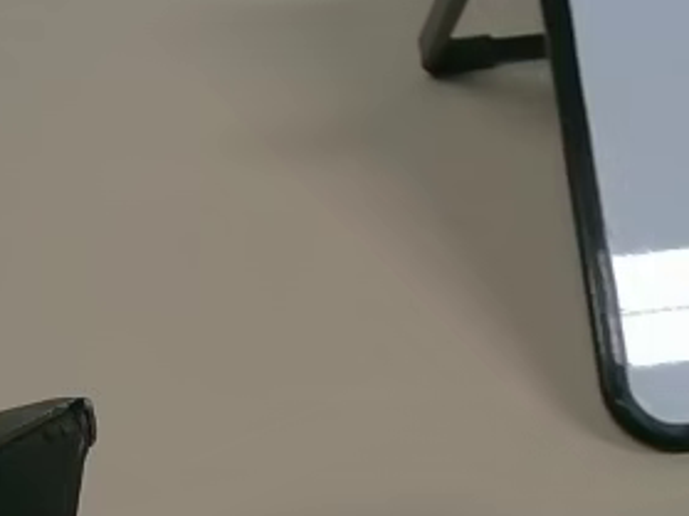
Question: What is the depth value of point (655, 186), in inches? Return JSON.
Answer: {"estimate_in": 7.6}

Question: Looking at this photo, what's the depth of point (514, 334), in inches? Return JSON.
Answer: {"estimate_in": 8.2}

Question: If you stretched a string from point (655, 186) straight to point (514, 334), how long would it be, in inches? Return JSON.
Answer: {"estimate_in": 1.7}

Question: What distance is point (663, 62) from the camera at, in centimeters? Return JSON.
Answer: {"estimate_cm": 20.1}

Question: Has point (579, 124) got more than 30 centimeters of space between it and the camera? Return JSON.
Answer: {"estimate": false}

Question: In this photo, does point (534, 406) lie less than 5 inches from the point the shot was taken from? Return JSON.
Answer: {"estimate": false}

